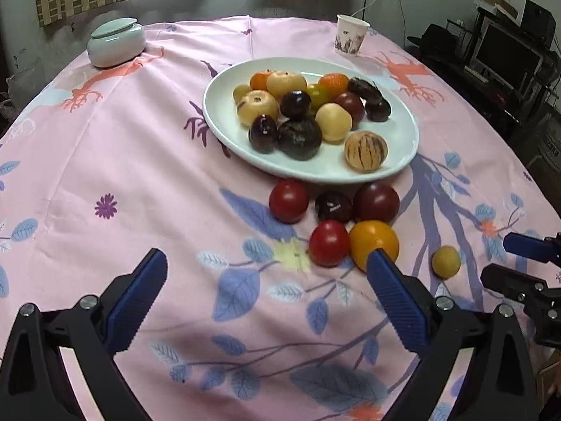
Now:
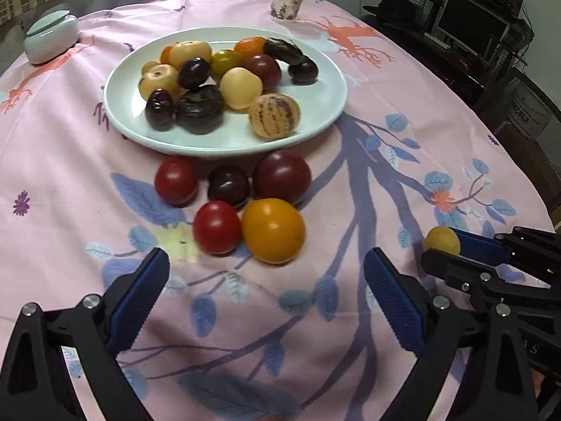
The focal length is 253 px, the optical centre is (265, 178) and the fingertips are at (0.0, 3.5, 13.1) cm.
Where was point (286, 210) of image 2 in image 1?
[387, 230]
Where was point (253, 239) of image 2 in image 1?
[361, 253]
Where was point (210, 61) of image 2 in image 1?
[309, 95]
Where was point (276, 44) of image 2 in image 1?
[361, 85]
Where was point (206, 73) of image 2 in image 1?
[307, 106]
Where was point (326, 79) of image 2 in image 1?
[397, 118]
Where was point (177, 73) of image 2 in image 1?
[277, 102]
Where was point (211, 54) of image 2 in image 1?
[306, 88]
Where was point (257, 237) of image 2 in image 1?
[366, 251]
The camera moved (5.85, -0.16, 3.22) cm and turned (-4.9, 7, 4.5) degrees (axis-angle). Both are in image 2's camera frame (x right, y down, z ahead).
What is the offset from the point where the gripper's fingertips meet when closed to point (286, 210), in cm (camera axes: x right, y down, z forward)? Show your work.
Same point in image 1: (387, 230)
Lens distortion: too large to triangulate
Depth ≈ 14.4 cm
Right of the camera = (x - centre x) * depth / focal length = (286 - 265) * 14.4 / 253 = 1.2 cm
Down from the camera = (y - centre y) * depth / focal length = (210 - 178) * 14.4 / 253 = 1.8 cm
Offset = (right, down, depth) - fingertips = (1.2, 1.8, 14.4) - (0.0, 3.5, 13.1) = (1.2, -1.7, 1.3) cm
Would the fingertips close on that exact spot? no
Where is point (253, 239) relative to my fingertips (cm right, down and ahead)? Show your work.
Same point in image 1: (361, 253)
Lens distortion: too large to triangulate
Depth ≈ 14.1 cm
Right of the camera = (x - centre x) * depth / focal length = (253 - 265) * 14.1 / 253 = -0.7 cm
Down from the camera = (y - centre y) * depth / focal length = (239 - 178) * 14.1 / 253 = 3.4 cm
Offset = (right, down, depth) - fingertips = (-0.7, 3.4, 14.1) - (0.0, 3.5, 13.1) = (-0.7, -0.1, 1.0) cm
Would the fingertips close on that exact spot? maybe
